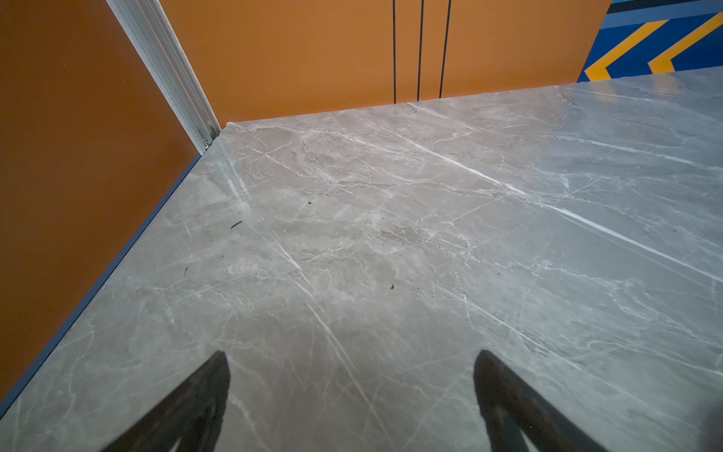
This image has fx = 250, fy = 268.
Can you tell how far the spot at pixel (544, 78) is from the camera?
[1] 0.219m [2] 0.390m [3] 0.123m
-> 2
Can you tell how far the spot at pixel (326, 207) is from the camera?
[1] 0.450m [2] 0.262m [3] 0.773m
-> 2
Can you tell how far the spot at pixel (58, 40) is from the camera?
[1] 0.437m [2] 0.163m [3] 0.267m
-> 3
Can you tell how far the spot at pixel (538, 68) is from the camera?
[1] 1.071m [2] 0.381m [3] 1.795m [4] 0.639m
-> 2
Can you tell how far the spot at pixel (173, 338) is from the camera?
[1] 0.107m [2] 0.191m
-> 2
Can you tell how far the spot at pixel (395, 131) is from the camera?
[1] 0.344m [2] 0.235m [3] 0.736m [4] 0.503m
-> 1
